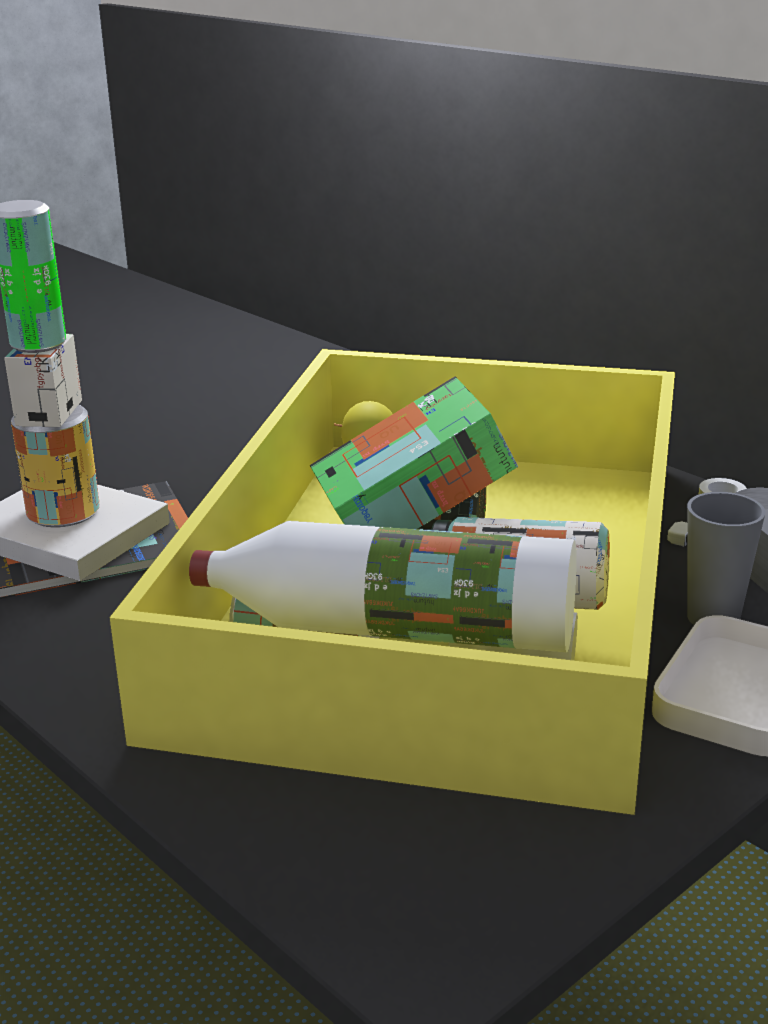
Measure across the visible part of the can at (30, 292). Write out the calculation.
Real span ≈ 14.0 cm
Edge pixels: (18, 200), (39, 352)
Span in the image = √((39 − 18)² + (352 − 200)²) = 153 px
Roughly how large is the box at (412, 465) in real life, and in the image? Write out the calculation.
Real span ≈ 16.4 cm
Edge pixels: (337, 512), (492, 417)
Span in the image = √((492 − 337)² + (512 − 417)²) = 182 px
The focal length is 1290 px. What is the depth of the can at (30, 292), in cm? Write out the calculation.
Depth = focal length × real span ÷ span in the image = 1290 × 14.0 ÷ 153 = 118.0 cm
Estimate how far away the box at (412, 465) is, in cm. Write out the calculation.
Depth = focal length × real span ÷ span in the image = 1290 × 16.4 ÷ 182 = 116.2 cm
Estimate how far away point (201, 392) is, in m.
1.71
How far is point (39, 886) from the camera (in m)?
1.84
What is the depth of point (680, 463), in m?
1.77
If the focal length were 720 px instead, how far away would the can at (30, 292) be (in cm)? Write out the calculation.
Depth = focal length × real span ÷ span in the image = 720 × 14.0 ÷ 153 = 65.9 cm
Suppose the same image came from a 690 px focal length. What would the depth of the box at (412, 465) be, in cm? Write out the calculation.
Depth = focal length × real span ÷ span in the image = 690 × 16.4 ÷ 182 = 62.2 cm
